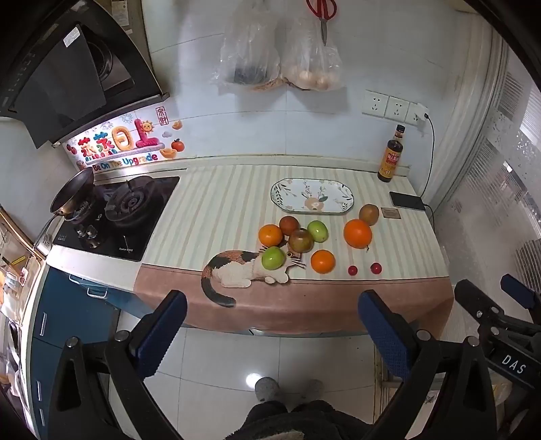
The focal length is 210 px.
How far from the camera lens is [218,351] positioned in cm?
107.5

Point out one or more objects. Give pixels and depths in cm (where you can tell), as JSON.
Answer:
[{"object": "pan", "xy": [73, 193]}, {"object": "gas stove", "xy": [118, 217], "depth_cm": 63.8}, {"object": "empty oval patterned plate", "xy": [312, 196], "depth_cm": 68.9}]

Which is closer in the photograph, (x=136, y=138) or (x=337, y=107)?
(x=337, y=107)

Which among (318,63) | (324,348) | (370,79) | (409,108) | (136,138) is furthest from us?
(324,348)

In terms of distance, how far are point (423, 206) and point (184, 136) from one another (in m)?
0.991

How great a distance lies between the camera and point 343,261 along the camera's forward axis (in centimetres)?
54.6

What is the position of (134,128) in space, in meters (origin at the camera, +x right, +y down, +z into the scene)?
(-0.583, -0.431, 0.657)

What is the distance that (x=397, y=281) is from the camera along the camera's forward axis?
498 millimetres

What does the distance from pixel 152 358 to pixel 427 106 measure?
0.922 meters

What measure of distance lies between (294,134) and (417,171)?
58.3 cm

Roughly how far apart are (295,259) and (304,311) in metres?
0.144

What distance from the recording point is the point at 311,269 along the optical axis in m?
0.535

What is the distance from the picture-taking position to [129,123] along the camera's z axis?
0.637 metres

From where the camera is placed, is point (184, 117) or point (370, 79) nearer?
point (370, 79)

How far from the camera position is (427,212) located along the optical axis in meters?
0.711

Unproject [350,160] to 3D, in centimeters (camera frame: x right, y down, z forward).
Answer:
(31.4, -28.1, 76.2)

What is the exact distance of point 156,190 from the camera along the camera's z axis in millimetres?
747

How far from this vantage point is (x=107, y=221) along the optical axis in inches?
26.08
